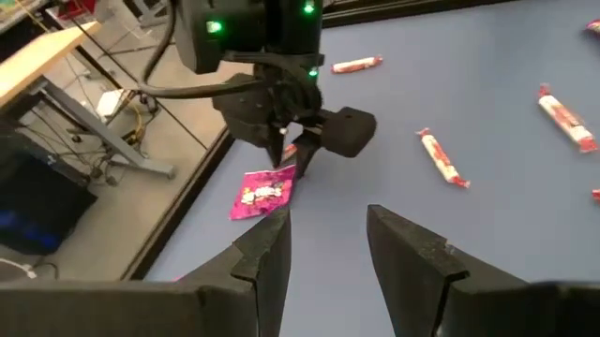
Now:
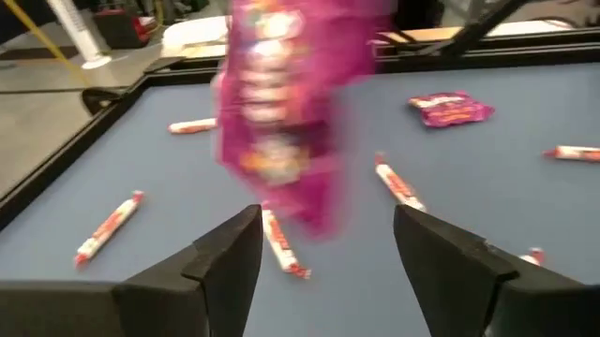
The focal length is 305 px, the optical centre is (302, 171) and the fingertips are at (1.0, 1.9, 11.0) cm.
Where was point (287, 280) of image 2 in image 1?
[450, 189]
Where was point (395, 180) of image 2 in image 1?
[560, 110]
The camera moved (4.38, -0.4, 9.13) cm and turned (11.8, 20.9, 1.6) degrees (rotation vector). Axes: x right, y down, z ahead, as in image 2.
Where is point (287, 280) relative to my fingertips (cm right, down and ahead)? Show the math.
Match in image 1: (450, 189)
Lens distortion: small
Without the rotation = (450, 189) rotated by (-11.8, -20.9, -1.6) degrees = (332, 247)
Parallax in x = 332 − 287 = 45 px
Pixels from centre = 332 − 302 = 30 px
Depth = (focal length × move right − pixels from centre × move ahead) / parallax = (305 × 4.38 − 30 × 9.13) / 45 = (1335.9 − 273.9) / 45 = 1062 / 45 = 23.6 cm
Right of the camera = (x − centre x) × depth / focal length = (287 − 302) × 23.6 / 305 = -1.2 cm
Down from the camera = (y − centre y) × depth / focal length = (280 − 171) × 23.6 / 305 = 8.4 cm
From the fingertips = (right, down, depth) − fingertips = (-1.2, 8.4, 23.6) − (1.0, 1.9, 11.0) = (-2.2, 6.5, 12.6) cm
Between the fingers? no
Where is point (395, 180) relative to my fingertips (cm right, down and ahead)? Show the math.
Match in image 1: (560, 110)
Lens distortion: small, but there's too little parallax to triangulate reliably
Depth by eye ≈ 28.4 cm
Right of the camera = (x − centre x) × depth / focal length = (395 − 302) × 28.4 / 305 = 8.7 cm
Down from the camera = (y − centre y) × depth / focal length = (180 − 171) × 28.4 / 305 = 0.8 cm
From the fingertips = (right, down, depth) − fingertips = (8.7, 0.8, 28.4) − (1.0, 1.9, 11.0) = (7.7, -1.1, 17.4) cm
Between the fingers? no
